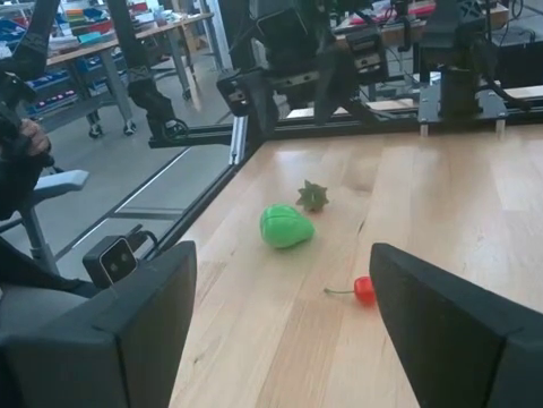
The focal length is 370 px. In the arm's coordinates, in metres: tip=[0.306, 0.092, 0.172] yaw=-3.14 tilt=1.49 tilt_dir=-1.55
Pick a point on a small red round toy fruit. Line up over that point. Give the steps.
Small red round toy fruit: at (361, 289)
Where the gripper would land: below the image
Error right in the image ≈ 0.053 m
Error up in the image ≈ 0.166 m
Image right, in the arm's axes = (cos(yaw), sin(yaw)) = (cos(-3.14), sin(-3.14)) = (-1.000, -0.002)
Image up, in the arm's axes = (-sin(yaw), cos(yaw)) = (0.002, -1.000)
Move = error right · image right + error up · image up = 0.053 · (-1.000, -0.002) + 0.166 · (0.002, -1.000) = (-0.053, -0.166) m
Target = tip + move = (0.306, 0.092) + (-0.053, -0.166) = (0.253, -0.074) m
Distance to move = √((-0.053)² + (-0.166)²) = 0.174 m
Lined up before the move (within 0.02 m)? 0.174 ≥ 0.02, so no
